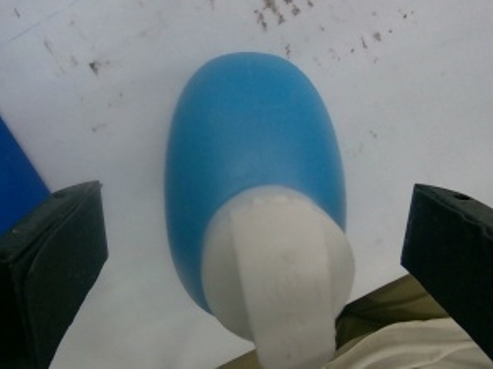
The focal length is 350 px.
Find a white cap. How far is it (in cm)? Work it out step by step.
Location: (279, 262)
Endpoints: (202, 277), (352, 277)
Size in the image = 352 - 202 = 150 px
Physical size ~ 3.1 cm
Depth = focal length * physical size / size in the image = 350 * 3.1 / 150 = 7.2 cm
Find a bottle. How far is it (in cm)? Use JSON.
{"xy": [254, 184], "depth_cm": 7.8}
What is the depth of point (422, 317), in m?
0.44
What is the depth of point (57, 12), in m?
0.23
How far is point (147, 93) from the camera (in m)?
0.25
